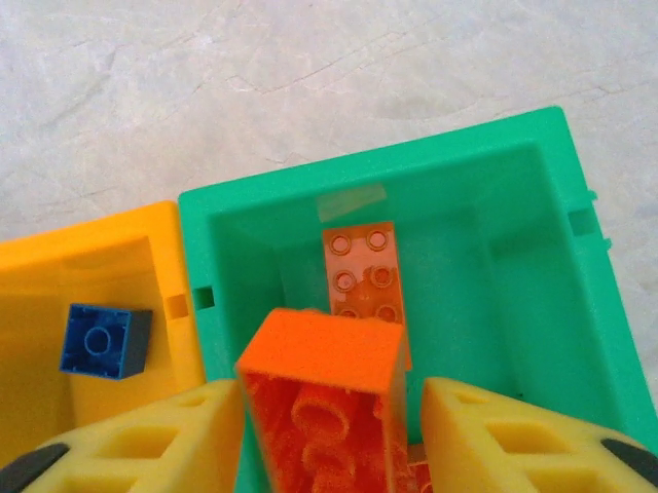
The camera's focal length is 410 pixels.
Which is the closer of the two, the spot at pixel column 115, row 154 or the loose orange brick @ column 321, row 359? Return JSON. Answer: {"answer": "loose orange brick @ column 321, row 359"}
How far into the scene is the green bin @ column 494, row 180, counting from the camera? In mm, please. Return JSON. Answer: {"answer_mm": 145}
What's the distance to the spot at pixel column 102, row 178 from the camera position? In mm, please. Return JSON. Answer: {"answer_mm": 221}
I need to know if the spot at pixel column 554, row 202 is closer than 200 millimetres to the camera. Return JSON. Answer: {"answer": true}
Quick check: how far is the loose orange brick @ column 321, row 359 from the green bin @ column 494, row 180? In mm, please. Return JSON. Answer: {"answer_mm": 98}
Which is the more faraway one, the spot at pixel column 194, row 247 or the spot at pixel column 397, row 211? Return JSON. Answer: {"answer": "spot at pixel column 397, row 211"}
